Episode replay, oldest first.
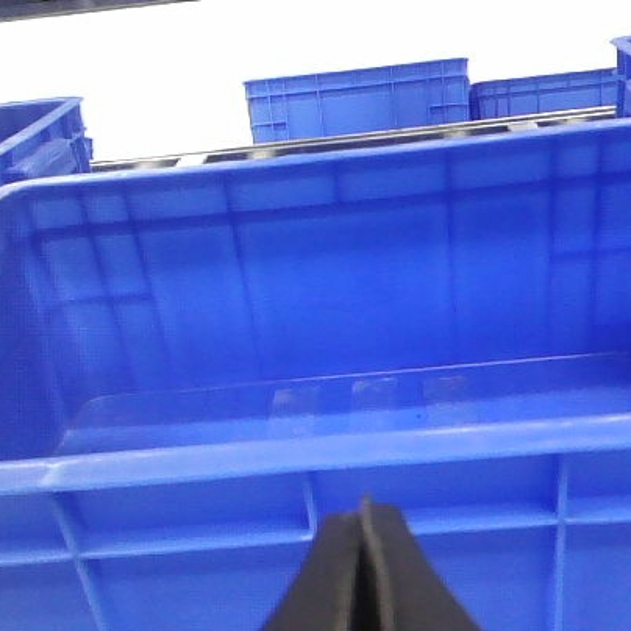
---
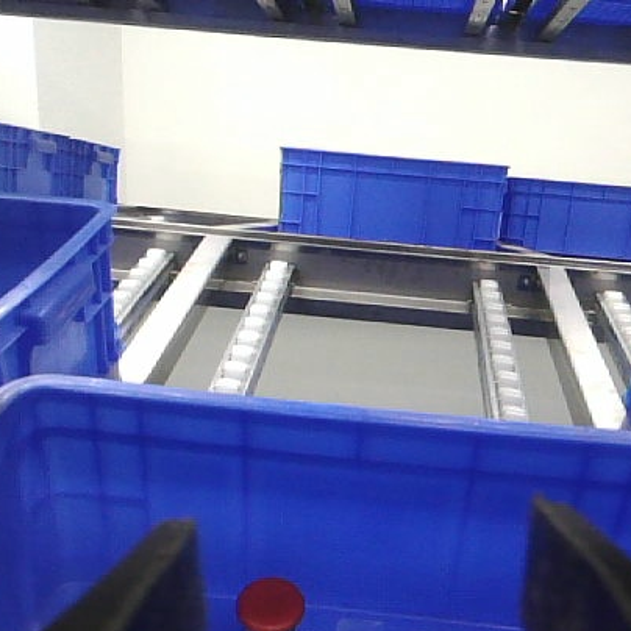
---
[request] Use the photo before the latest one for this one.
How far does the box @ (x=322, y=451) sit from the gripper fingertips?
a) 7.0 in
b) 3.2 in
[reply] b
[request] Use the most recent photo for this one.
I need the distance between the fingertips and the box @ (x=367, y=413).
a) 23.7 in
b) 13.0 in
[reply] b
